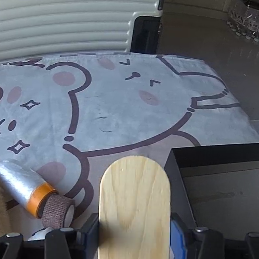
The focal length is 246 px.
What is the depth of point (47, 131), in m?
0.379
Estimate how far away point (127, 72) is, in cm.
50.1
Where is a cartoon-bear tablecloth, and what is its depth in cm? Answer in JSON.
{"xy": [86, 106], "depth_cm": 42.5}
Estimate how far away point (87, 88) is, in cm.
45.8
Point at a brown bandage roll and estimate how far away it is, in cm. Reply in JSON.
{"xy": [57, 212], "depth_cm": 26.0}
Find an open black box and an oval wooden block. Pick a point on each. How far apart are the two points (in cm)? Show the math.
Open black box: pixel (233, 201), depth ≈ 34.0 cm
Oval wooden block: pixel (134, 218), depth ≈ 14.0 cm
Difference across the image ≈ 15.0 cm
Depth difference = 34.0 - 14.0 = 20.0 cm
Total distance = sqrt(difference across the image^2 + depth difference^2) = sqrt(15.0^2 + 20.0^2) = 25.0 cm
